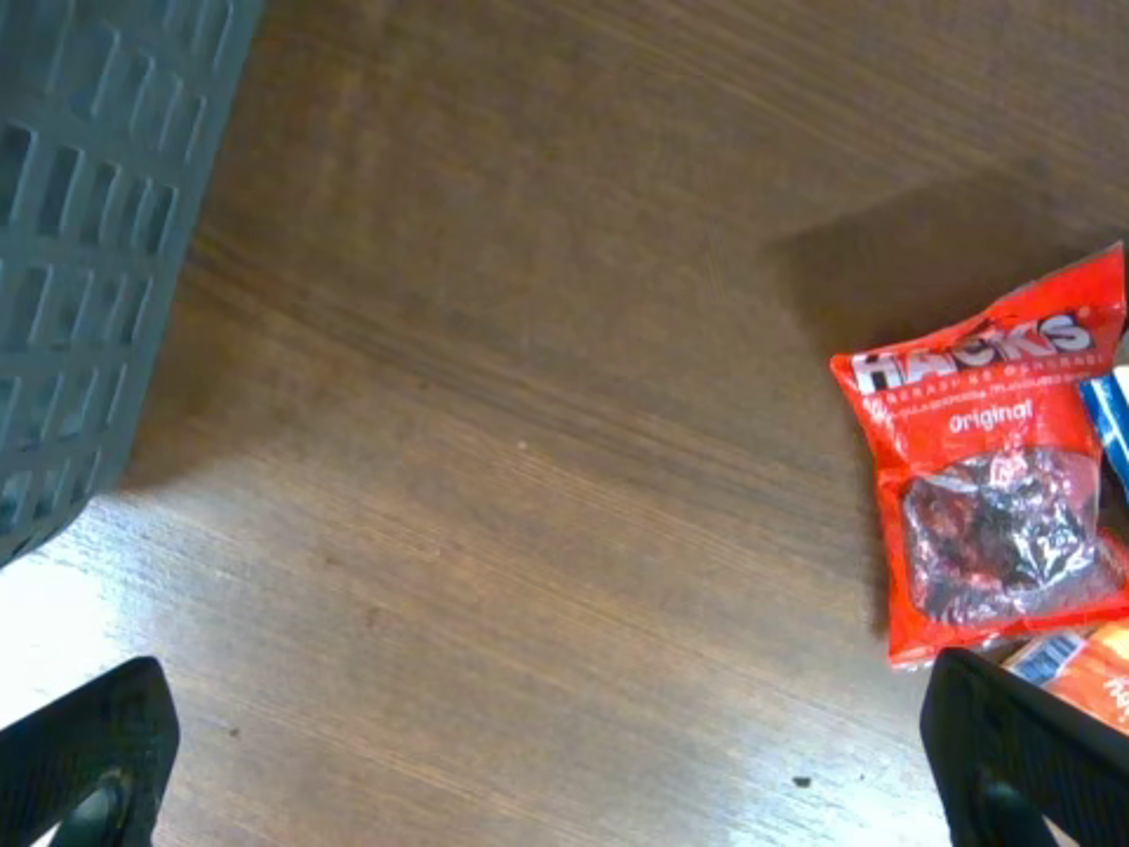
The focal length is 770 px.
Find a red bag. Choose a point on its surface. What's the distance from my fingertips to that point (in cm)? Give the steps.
Where the fingertips would meet: pixel (548, 695), depth ≈ 9.5 cm
Red bag: pixel (1005, 563), depth ≈ 30.8 cm
Ahead = object depth - fingertip depth = 30.8 - 9.5 = 21.3 cm
Right of the fingertips ≈ 18.3 cm
Down from the fingertips ≈ 2.2 cm
Total distance = √(ahead² + right² + down²) = √(21.3² + 18.3² + 2.2²) = 28.2 cm
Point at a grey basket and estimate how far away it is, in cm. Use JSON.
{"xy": [12, 118], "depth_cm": 19.6}
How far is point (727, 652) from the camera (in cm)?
35.4
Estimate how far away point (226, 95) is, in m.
0.330
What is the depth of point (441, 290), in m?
0.346
